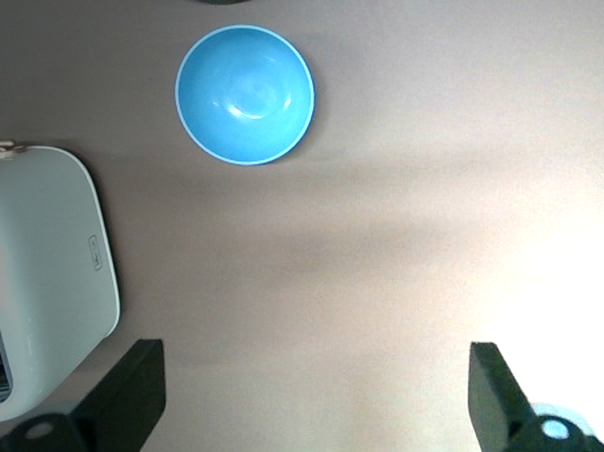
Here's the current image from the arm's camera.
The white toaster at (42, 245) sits 15.7 in from the gripper's fingertips.
